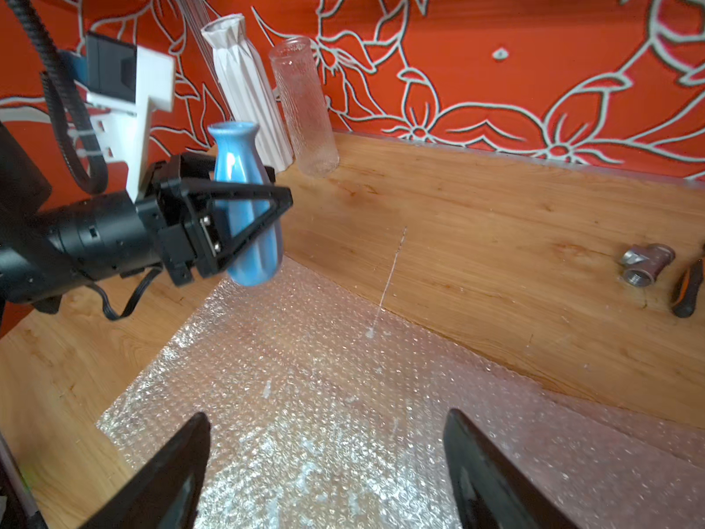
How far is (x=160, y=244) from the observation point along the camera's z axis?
8.25 inches

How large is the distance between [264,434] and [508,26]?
611 mm

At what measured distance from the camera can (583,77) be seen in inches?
17.80

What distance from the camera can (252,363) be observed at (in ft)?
1.228

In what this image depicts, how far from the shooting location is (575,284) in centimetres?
38.4

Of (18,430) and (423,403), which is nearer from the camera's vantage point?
(423,403)

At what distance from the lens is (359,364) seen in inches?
14.09

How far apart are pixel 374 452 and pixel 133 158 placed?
32.0cm

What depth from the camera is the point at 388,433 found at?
313mm

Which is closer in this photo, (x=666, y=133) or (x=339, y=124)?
(x=666, y=133)

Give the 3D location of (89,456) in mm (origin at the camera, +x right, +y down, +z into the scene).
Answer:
(-315, 214, 331)

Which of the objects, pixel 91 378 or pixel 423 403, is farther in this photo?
pixel 91 378

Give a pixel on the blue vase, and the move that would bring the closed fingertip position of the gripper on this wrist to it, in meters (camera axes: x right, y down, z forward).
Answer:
[230, 165], offset (-0.089, -0.121, 0.126)

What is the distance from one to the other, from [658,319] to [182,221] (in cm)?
48.2

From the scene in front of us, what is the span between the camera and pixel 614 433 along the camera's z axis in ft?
0.960

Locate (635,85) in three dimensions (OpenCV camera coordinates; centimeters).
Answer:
(38.5, -22.9, 43.4)

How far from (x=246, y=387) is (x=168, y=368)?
0.397ft

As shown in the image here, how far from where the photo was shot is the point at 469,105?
1.793 ft
